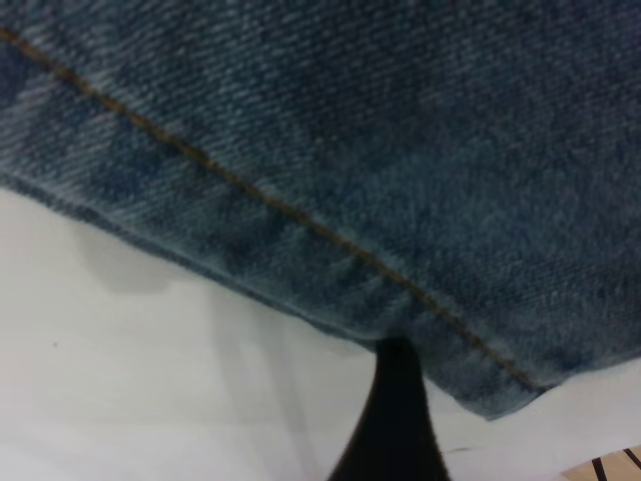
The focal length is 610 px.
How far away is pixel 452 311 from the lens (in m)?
0.10

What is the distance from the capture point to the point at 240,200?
80 mm

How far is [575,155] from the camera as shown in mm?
80

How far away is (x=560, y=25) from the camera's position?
0.07m

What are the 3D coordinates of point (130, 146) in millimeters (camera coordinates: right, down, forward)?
(-23, -12, 72)

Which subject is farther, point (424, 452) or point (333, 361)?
point (333, 361)

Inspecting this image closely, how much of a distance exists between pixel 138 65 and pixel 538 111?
0.05m

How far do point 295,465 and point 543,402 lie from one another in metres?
0.07

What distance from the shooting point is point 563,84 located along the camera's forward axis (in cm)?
7.2

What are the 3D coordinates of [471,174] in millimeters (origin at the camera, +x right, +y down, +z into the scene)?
(19, -10, 82)

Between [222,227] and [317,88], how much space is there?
0.079 ft

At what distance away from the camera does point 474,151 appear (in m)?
0.08

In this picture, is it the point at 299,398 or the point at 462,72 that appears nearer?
the point at 462,72

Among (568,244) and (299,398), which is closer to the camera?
(568,244)

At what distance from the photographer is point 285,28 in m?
0.06

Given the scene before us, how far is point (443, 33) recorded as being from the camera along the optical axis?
0.215 ft

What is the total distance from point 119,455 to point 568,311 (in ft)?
0.41

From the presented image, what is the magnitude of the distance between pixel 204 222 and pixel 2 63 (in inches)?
1.14

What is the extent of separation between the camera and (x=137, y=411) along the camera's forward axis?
14.8cm

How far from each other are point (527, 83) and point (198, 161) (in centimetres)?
4.0

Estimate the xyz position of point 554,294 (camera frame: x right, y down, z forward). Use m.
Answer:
(0.038, 0.008, 0.102)

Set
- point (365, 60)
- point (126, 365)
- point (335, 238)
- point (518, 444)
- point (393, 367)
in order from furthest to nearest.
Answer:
1. point (518, 444)
2. point (126, 365)
3. point (393, 367)
4. point (335, 238)
5. point (365, 60)

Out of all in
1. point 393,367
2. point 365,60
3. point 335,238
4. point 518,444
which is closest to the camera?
point 365,60
